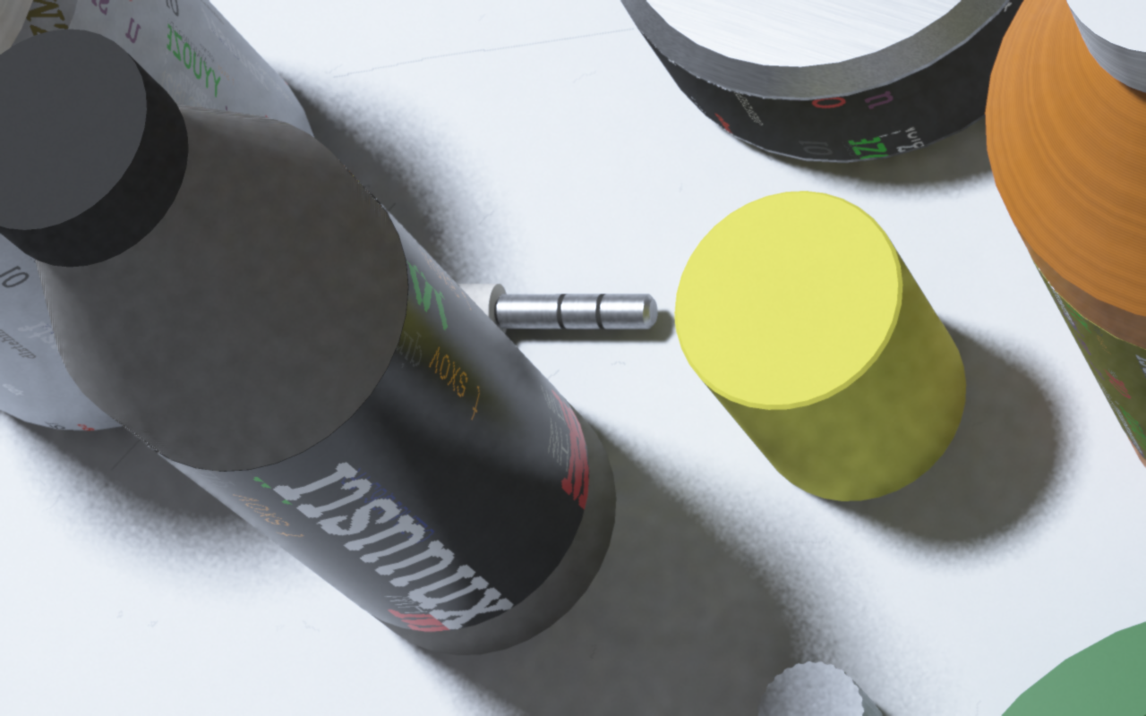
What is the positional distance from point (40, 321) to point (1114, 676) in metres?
0.195

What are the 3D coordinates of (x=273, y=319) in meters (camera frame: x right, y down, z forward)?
(-0.043, -0.006, 0.466)

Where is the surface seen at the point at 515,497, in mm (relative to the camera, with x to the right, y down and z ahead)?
(-10, 23, 538)

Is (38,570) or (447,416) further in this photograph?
(38,570)

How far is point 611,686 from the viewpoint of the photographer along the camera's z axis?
1.856 ft

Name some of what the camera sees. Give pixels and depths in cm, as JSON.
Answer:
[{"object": "cylinder", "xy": [821, 345], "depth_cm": 52.4}]

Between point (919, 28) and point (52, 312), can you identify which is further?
point (919, 28)

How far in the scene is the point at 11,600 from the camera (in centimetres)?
61.3

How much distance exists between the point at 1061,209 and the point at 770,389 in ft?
0.283

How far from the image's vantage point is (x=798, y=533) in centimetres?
56.4

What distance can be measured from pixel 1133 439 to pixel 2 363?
20.1 cm

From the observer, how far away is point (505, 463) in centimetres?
53.1

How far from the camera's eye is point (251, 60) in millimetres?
600

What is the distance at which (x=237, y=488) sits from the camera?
499 mm

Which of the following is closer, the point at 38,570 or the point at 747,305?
the point at 747,305

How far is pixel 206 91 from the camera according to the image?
571mm

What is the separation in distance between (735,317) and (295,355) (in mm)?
90

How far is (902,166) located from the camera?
0.584 meters
